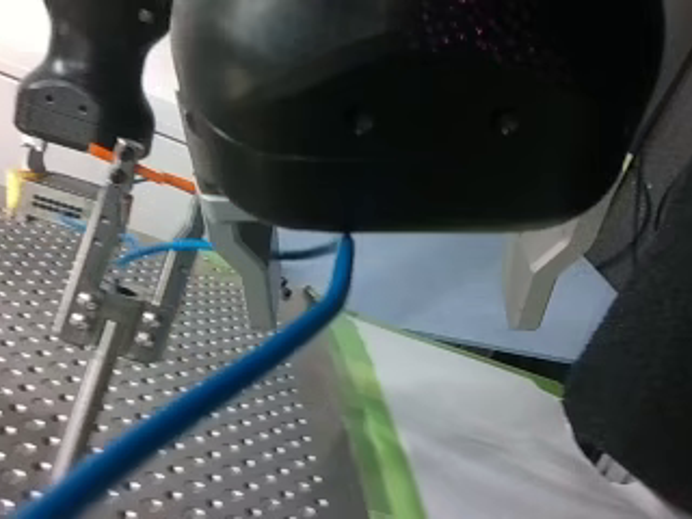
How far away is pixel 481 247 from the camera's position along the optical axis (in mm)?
1012

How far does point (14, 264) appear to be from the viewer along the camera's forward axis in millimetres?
472

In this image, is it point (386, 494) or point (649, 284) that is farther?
point (649, 284)

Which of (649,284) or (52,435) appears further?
(649,284)

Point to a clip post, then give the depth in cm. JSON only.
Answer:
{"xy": [107, 318], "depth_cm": 19.9}

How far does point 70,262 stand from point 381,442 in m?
0.279

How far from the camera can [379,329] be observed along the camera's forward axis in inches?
27.25

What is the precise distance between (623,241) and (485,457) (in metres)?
0.675

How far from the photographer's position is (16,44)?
3.290ft

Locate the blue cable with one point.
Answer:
(191, 396)

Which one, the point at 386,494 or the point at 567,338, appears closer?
the point at 386,494

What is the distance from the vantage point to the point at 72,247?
0.544m

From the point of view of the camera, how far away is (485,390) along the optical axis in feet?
2.167

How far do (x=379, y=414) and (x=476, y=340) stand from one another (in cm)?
31.8

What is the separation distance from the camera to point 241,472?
34.8 cm

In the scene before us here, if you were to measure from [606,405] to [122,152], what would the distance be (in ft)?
2.100

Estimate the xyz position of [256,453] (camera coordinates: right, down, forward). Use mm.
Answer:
(-51, 110, 370)

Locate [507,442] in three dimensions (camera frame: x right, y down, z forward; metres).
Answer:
(0.141, 0.160, 0.573)

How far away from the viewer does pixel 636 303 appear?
0.711m
